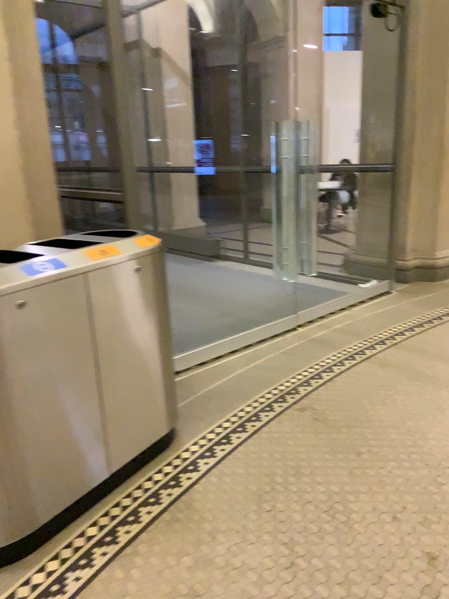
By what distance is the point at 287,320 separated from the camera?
12.6ft

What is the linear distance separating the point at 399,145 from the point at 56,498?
4338 mm

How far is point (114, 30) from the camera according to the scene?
97.1 inches

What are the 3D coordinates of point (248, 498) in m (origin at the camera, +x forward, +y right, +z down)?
(1.99, 0.10, 0.82)

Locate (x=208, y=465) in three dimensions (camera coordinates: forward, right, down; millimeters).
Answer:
(2205, -68, 767)

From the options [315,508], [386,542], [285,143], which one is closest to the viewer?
[386,542]

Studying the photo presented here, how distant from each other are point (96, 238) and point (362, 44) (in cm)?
391

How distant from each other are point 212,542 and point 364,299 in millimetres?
3040

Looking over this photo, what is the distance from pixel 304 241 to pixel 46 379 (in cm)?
259

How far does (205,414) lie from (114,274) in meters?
1.04

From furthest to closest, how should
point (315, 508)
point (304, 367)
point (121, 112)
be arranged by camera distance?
point (304, 367) → point (121, 112) → point (315, 508)

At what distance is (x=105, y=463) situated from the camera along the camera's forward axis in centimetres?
206

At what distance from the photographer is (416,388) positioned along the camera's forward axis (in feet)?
9.18

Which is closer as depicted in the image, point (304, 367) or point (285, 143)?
point (304, 367)

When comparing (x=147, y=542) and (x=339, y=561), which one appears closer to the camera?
(x=339, y=561)

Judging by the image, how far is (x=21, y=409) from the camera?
65.4 inches

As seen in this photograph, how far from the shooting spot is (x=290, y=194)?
12.2ft

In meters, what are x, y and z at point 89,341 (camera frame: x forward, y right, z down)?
(1.89, -0.51, 0.19)

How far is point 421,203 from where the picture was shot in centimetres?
484

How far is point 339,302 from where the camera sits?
4320 mm

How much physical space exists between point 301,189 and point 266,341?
1177 millimetres

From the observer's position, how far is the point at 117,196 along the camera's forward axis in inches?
105

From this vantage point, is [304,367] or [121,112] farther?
[304,367]
